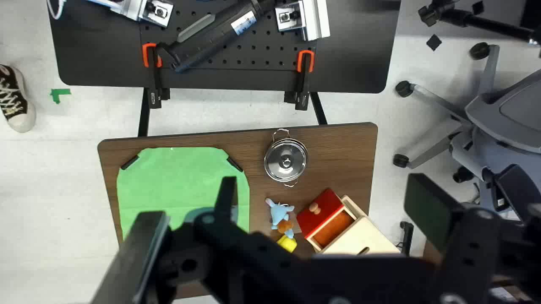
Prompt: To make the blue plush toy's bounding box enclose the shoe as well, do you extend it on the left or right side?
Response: left

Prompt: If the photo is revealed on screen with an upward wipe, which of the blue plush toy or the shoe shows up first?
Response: the blue plush toy

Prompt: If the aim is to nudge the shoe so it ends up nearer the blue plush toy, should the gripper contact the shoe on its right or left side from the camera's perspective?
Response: left

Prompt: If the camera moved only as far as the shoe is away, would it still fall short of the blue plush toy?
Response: no

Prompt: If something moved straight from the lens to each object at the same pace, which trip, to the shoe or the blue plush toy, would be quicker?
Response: the blue plush toy

